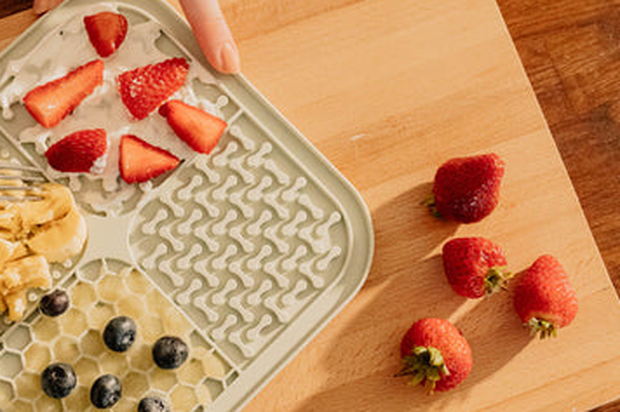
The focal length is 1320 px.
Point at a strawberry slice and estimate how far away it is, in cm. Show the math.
Pixel: (63, 94)
Edge pixels: (32, 115), (101, 68)
Apparent span = √((101 − 32)² + (115 − 68)²) = 83 px
Actual span ≈ 4.3 cm
Depth = focal length × actual span ÷ apparent span = 1320 × 4.3 ÷ 83 = 68.4 cm
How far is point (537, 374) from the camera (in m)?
0.671
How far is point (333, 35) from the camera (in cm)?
68.6
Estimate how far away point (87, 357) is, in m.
0.671
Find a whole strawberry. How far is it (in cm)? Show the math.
Pixel: (545, 298)
Edge pixels: (544, 254), (547, 336)
Apparent span = √((547 − 544)² + (336 − 254)²) = 82 px
Actual span ≈ 4.1 cm
Depth = focal length × actual span ÷ apparent span = 1320 × 4.1 ÷ 82 = 66.0 cm
